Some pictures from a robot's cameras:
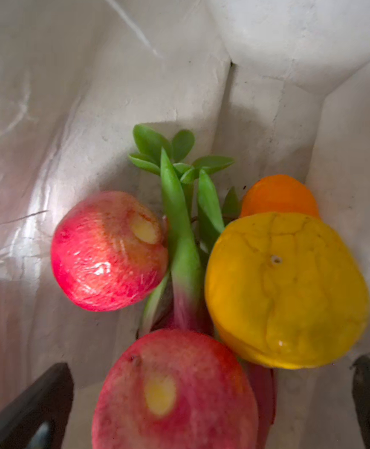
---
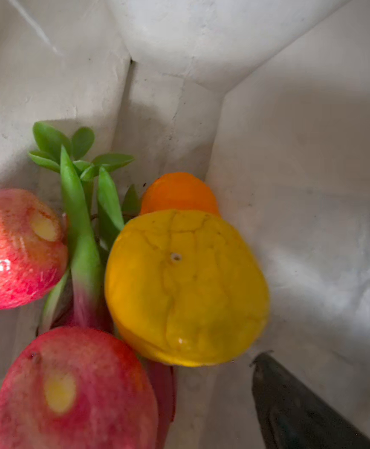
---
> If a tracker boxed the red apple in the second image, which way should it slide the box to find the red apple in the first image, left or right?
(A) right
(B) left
(A) right
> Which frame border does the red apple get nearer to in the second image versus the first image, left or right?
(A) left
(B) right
(A) left
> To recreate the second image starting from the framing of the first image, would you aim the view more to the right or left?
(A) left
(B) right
(B) right
